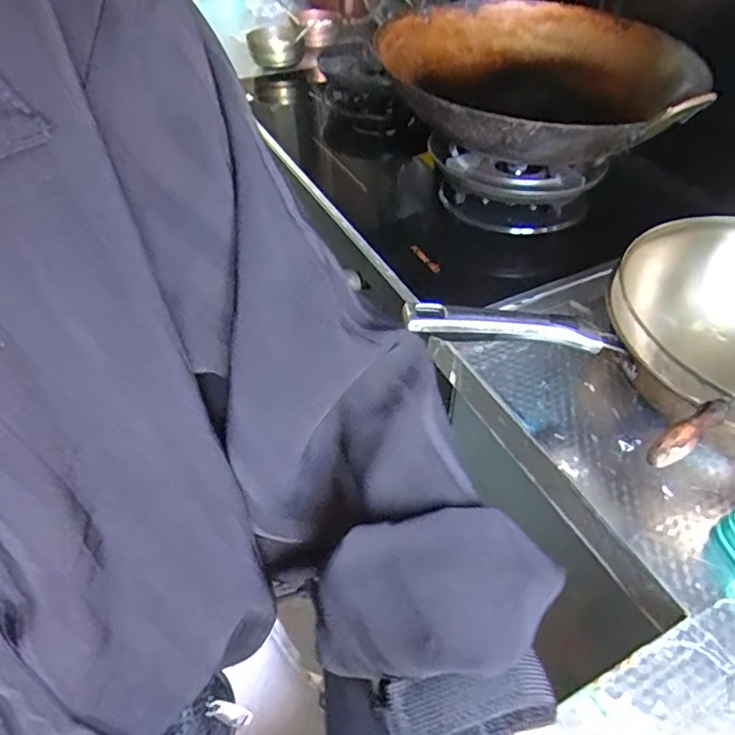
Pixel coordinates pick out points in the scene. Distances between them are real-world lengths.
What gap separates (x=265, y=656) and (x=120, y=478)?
15.11 inches

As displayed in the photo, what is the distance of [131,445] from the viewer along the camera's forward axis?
206 mm

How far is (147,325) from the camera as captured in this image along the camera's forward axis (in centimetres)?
19.6

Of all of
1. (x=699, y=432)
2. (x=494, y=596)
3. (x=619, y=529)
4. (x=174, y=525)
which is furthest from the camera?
(x=619, y=529)

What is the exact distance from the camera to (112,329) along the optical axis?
0.622 ft

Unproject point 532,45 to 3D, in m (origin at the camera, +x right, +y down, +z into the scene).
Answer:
(0.246, -0.481, 0.834)

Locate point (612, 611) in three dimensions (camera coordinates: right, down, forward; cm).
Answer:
(20.9, 20.8, 46.9)

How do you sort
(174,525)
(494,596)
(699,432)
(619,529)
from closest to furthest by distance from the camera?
(494,596) → (174,525) → (699,432) → (619,529)

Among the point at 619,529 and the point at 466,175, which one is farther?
the point at 466,175

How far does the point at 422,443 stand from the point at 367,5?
137.4 centimetres

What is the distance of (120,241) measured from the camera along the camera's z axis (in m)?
0.181

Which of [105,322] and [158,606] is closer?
[105,322]

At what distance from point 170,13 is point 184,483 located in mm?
166

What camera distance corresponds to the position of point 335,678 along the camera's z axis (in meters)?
0.237

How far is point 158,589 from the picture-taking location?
0.768ft

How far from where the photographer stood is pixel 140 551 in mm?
224

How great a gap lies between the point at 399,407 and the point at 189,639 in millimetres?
137

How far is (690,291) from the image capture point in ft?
1.992

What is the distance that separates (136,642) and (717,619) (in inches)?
16.31

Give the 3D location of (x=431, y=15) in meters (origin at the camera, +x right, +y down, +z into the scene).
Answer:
(0.099, -0.539, 0.862)

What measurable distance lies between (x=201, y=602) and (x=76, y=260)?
154 mm

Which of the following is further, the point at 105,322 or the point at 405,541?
the point at 405,541

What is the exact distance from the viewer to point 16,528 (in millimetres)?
181
